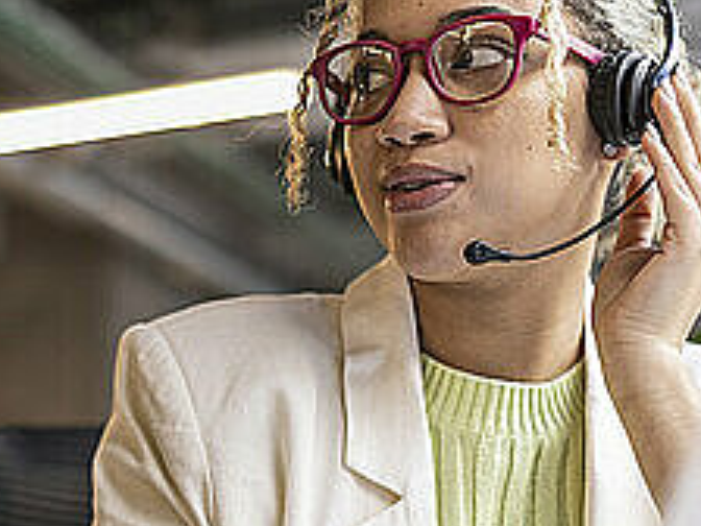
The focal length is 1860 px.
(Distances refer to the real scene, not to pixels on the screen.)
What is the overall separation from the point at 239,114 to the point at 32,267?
203 inches

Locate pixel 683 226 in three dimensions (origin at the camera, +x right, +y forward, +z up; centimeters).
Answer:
(24, 140, 3)

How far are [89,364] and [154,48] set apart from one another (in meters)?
2.06

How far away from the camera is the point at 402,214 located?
53.9 inches

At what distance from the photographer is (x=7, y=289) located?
350 inches

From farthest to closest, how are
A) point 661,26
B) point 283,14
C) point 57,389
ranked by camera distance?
1. point 57,389
2. point 283,14
3. point 661,26

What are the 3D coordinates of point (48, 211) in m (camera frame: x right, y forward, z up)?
(-1.40, 8.62, 0.24)

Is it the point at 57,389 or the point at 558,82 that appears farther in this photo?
the point at 57,389

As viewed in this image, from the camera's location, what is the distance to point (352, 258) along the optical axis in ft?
30.3

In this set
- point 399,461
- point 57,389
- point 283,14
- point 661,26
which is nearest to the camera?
point 399,461

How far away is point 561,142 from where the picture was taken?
1.42 metres

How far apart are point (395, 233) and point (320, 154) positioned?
257 millimetres

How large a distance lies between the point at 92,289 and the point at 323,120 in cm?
733

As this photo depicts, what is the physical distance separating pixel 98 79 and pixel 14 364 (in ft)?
9.25

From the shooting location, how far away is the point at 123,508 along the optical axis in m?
1.30

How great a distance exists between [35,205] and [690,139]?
7.34 meters

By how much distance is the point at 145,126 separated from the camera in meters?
4.16

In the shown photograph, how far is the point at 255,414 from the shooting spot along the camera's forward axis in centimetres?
131

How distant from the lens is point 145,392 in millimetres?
1337

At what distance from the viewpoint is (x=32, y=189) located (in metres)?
7.65

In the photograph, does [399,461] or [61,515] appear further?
[61,515]

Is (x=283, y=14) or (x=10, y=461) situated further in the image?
(x=283, y=14)

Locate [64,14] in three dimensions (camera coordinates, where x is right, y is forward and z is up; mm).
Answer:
(-1090, 7095, 950)
